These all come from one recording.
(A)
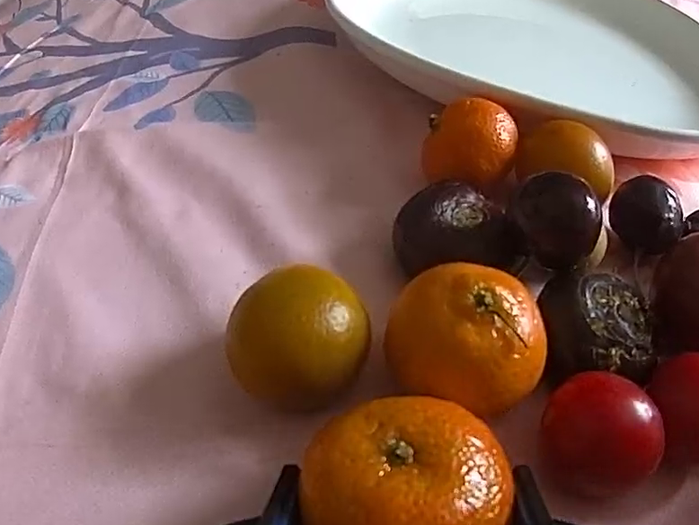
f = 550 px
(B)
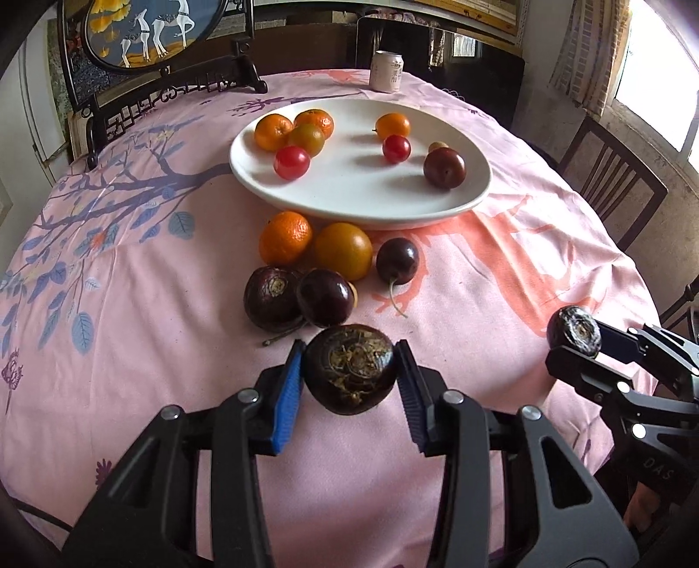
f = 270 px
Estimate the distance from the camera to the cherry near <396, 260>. That's 6.1 inches.
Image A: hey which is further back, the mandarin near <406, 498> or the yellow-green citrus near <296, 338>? The yellow-green citrus, it's more distant.
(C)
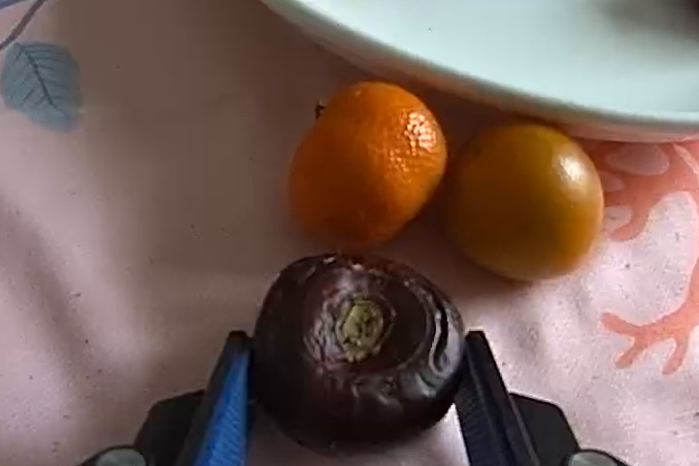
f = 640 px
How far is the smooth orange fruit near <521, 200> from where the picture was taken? Estimated at 5.0 inches.
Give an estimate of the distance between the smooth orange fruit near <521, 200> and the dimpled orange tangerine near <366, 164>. Approximately 1.3 inches.
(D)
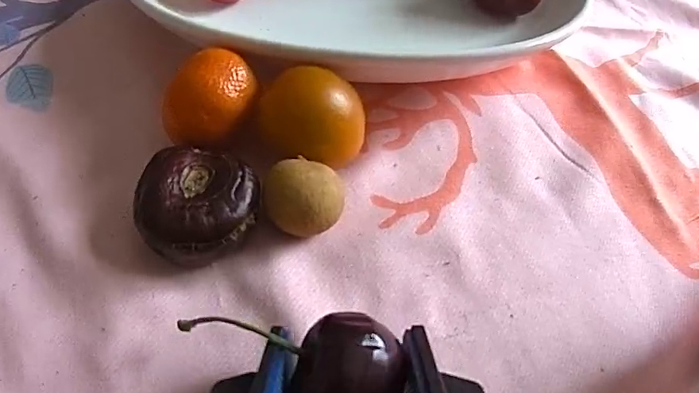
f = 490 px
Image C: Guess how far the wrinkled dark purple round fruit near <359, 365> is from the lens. Maybe 4.3 inches.
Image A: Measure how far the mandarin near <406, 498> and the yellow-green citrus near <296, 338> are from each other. Looks like 1.8 inches.
